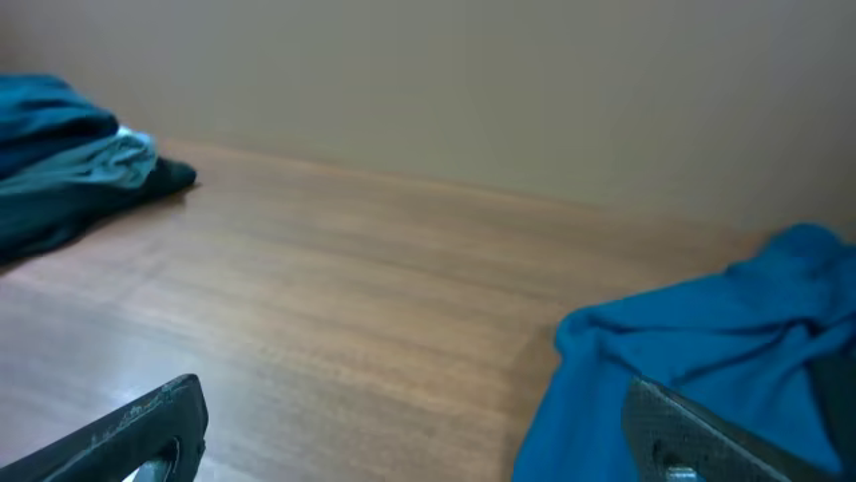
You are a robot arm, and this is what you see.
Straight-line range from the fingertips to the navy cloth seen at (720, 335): 34.3 centimetres.
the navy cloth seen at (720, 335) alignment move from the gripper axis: Right 23.4 centimetres and down 14.0 centimetres.
